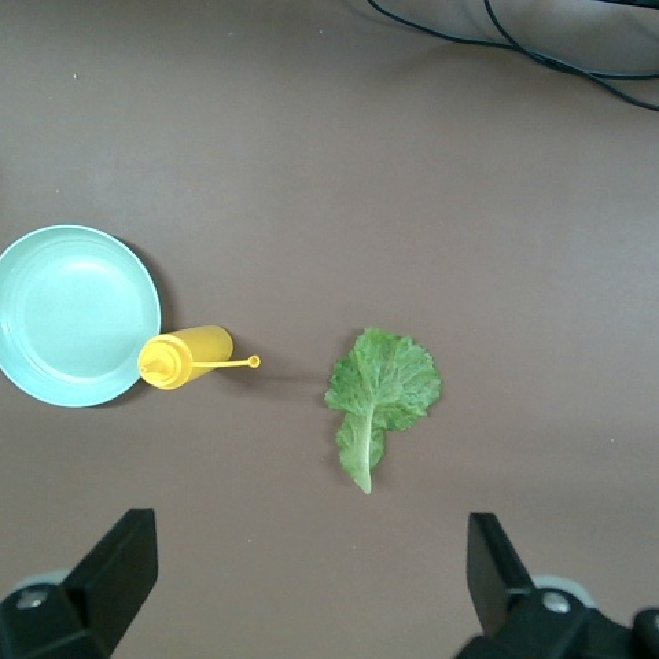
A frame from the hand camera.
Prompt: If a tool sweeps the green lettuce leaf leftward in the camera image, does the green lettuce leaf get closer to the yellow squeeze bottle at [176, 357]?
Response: yes

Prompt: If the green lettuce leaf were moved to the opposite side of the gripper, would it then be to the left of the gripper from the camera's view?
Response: yes

